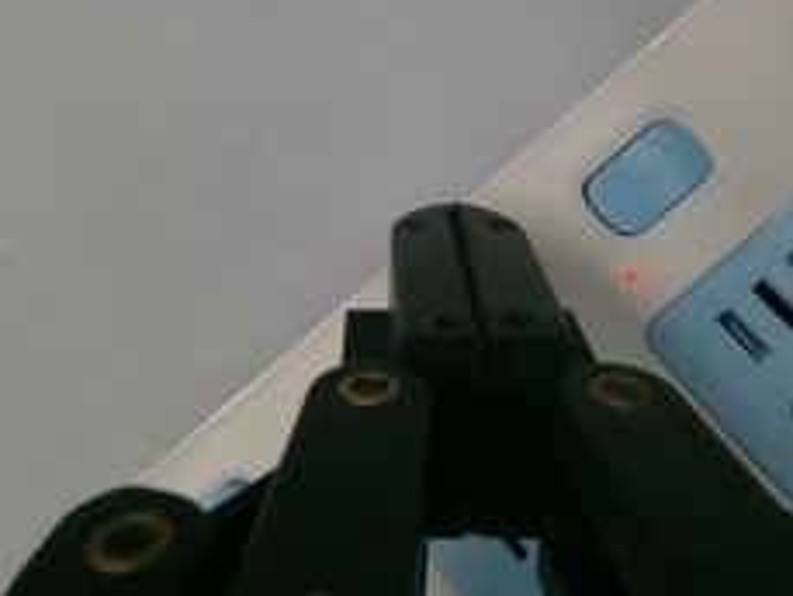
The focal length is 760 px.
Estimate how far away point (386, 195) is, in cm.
14.9
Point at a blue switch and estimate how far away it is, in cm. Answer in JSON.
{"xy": [656, 168], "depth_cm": 11.1}
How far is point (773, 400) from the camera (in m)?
0.100
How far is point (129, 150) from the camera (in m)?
0.167
